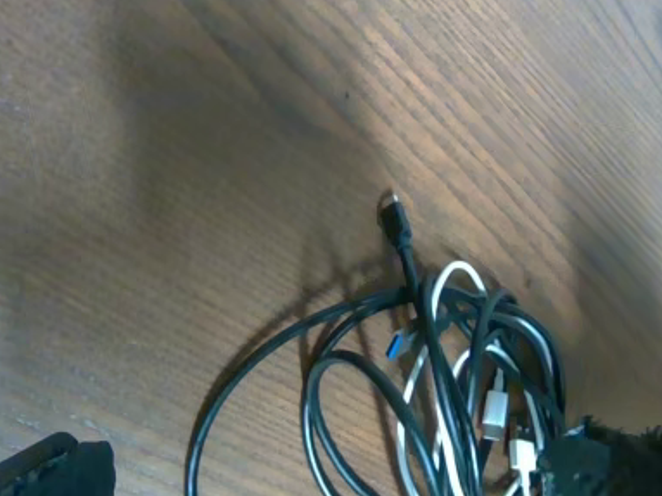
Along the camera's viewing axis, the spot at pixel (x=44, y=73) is 19.2 centimeters out.
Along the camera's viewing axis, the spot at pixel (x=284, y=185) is 23.2 centimeters out.
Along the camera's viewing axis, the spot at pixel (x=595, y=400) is 32.0 centimeters out.
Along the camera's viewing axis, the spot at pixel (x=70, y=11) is 19.8 centimeters out.
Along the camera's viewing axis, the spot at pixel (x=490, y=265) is 28.7 centimeters out.
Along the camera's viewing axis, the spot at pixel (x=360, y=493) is 23.5 centimeters out.
